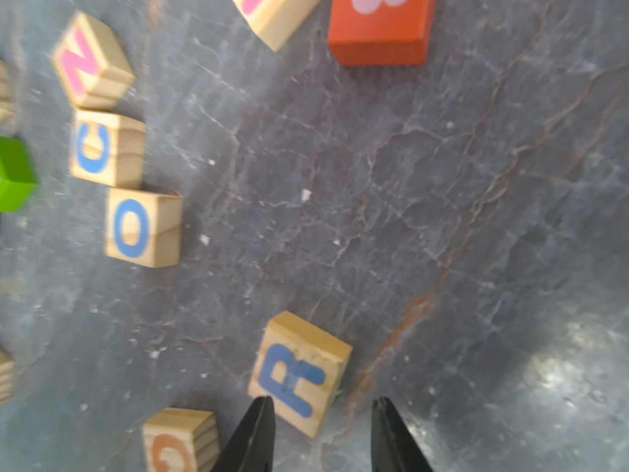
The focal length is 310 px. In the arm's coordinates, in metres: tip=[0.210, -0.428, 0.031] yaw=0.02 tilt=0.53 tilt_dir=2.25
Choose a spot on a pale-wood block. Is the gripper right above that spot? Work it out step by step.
Pale-wood block: at (144, 216)
Where the gripper would land: (329, 399)
Gap right in the image ≈ -0.084 m
Gap up in the image ≈ 0.060 m
Image right, in the arm's axes = (cos(yaw), sin(yaw)) = (cos(0.02), sin(0.02)) = (1.000, 0.020)
Image up, in the arm's axes = (-sin(yaw), cos(yaw)) = (-0.020, 1.000)
Move = gap right × image right + gap up × image up = -0.084 × (1.000, 0.020) + 0.060 × (-0.020, 1.000) = (-0.085, 0.058) m
New position = tip + move = (0.210, -0.428) + (-0.085, 0.058) = (0.125, -0.370) m
Distance to move = √((-0.085)² + 0.058²) = 0.103 m
Lined up (within 0.02 m)? 0.103 ≥ 0.02, so no
